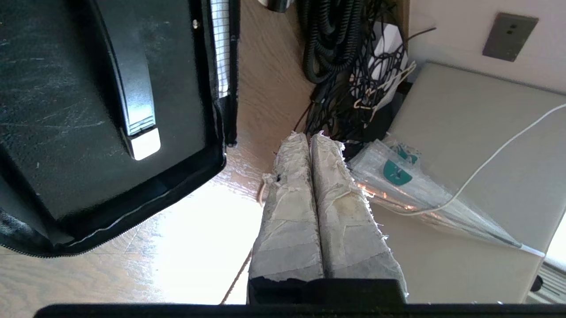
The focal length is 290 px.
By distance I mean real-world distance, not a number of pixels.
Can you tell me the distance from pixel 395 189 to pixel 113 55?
2.370 ft

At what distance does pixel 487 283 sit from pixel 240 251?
2.250 ft

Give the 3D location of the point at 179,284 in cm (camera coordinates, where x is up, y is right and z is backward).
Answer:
(-29.1, -24.8, -65.6)

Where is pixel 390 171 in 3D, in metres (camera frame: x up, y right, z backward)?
(-0.035, 0.279, -0.776)

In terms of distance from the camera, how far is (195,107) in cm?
28.3

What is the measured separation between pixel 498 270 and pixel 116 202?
0.939 metres

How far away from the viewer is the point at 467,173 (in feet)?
2.869

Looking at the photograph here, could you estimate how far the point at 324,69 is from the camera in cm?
72.8

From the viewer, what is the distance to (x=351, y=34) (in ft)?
2.124

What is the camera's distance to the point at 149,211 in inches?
10.37

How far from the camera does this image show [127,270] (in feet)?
1.647

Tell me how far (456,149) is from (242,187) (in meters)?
0.684

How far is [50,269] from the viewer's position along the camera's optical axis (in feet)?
1.264

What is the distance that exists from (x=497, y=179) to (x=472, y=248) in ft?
0.723

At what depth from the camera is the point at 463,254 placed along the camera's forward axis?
808 millimetres

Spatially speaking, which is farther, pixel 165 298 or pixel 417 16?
pixel 417 16

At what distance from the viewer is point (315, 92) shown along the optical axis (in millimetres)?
761

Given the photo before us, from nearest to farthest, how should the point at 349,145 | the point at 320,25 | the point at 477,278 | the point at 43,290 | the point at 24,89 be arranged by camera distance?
the point at 24,89 < the point at 43,290 < the point at 320,25 < the point at 477,278 < the point at 349,145

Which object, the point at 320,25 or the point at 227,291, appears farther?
the point at 227,291

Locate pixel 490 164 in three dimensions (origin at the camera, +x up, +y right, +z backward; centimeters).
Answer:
(-1.8, 61.2, -86.1)

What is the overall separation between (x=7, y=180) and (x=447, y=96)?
3.565ft

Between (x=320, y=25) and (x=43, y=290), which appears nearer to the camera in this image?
(x=43, y=290)

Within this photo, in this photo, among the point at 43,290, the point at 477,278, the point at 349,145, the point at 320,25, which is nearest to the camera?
the point at 43,290
